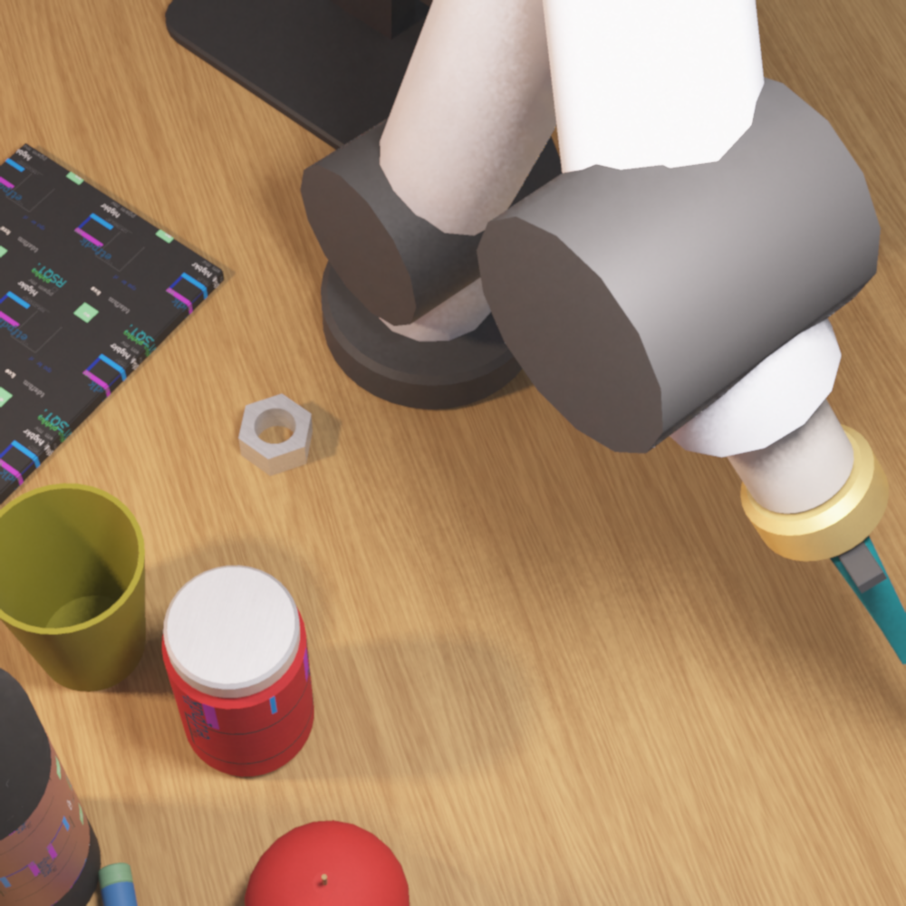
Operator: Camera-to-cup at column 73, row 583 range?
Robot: 958 millimeters from the camera.
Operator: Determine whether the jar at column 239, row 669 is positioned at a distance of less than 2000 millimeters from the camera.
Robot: Yep
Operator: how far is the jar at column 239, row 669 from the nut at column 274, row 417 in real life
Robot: Around 235 millimeters.
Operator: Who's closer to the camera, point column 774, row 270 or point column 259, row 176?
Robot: Point column 774, row 270, it seems.
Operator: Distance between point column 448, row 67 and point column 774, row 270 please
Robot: Just about 233 millimeters.
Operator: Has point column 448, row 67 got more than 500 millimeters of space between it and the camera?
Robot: Yep
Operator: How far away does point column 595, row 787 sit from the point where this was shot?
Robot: About 929 millimeters.
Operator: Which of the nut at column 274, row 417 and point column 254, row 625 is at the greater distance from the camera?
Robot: The nut at column 274, row 417 is further.
